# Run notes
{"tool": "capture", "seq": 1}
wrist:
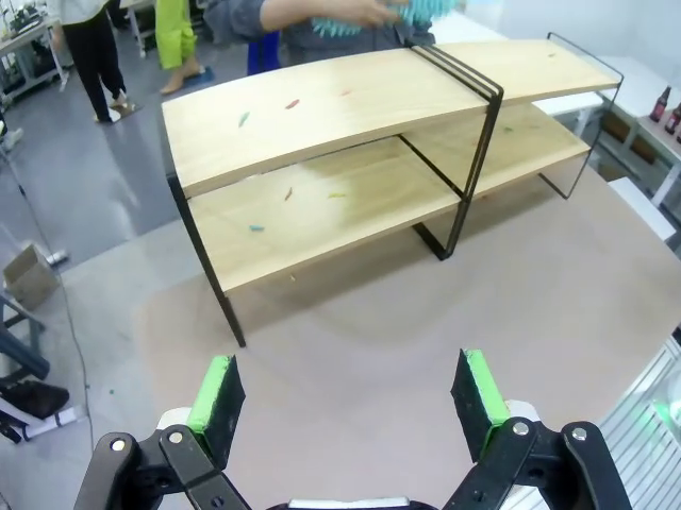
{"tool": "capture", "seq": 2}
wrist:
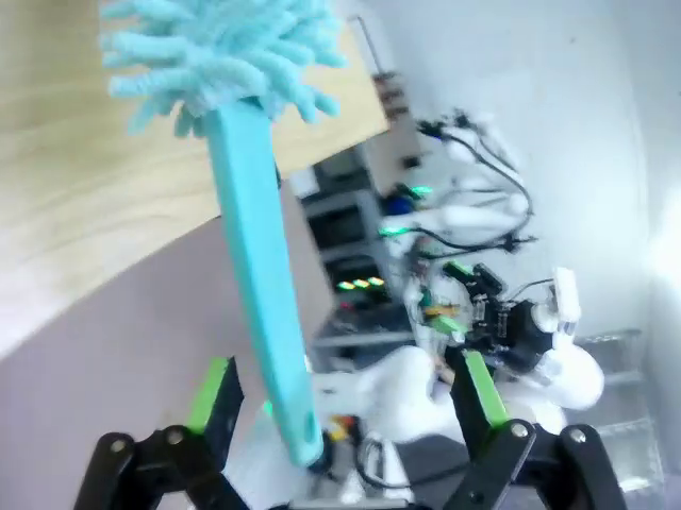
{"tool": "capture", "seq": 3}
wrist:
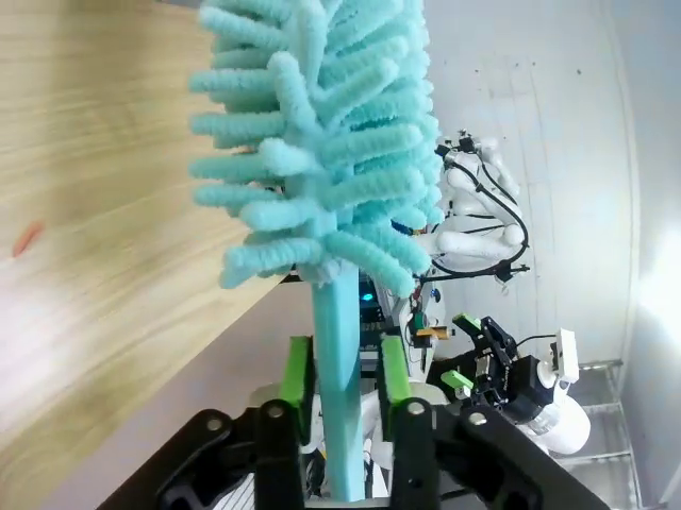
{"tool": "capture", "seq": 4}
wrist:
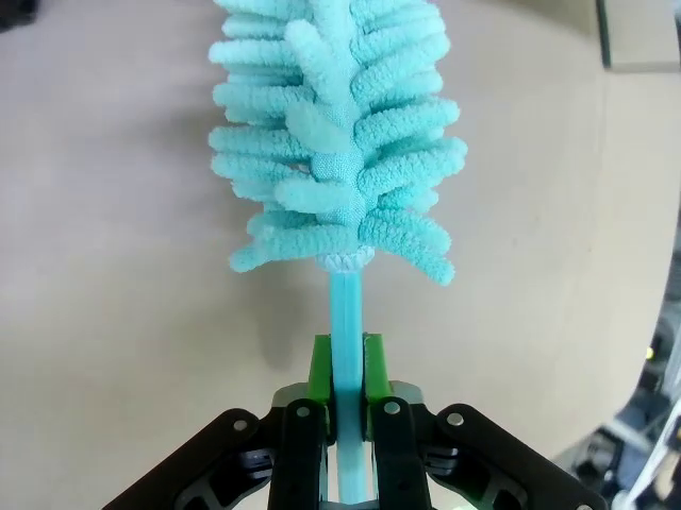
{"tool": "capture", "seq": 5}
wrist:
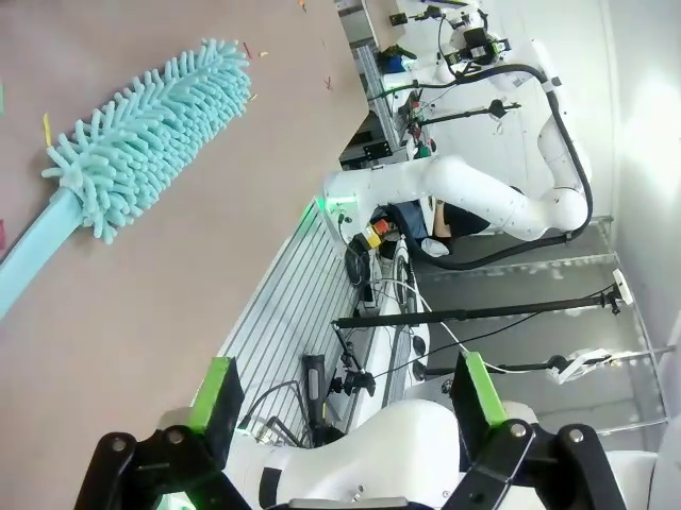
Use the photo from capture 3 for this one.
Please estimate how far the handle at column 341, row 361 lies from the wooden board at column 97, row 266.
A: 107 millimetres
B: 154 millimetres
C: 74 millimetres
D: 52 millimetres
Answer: A
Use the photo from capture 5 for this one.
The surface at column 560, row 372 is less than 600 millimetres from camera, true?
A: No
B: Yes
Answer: A
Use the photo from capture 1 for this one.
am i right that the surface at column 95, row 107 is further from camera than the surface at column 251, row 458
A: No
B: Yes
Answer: B
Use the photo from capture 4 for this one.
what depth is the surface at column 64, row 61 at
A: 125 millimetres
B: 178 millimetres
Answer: A
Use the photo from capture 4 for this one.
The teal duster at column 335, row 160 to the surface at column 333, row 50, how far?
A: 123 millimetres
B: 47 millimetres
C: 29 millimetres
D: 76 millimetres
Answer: C
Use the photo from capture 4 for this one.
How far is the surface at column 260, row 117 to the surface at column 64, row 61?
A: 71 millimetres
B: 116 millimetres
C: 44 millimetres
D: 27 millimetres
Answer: B
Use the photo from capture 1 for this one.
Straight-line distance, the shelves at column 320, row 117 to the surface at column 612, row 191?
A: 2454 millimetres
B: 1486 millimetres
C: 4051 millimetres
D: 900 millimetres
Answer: D
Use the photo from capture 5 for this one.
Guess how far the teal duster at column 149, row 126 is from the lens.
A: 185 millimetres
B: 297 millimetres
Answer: B
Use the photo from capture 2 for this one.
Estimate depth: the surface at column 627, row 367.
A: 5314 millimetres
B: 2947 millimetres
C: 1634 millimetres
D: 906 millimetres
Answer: B
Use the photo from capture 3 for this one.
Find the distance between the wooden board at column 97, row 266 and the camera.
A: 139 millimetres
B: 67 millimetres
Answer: A
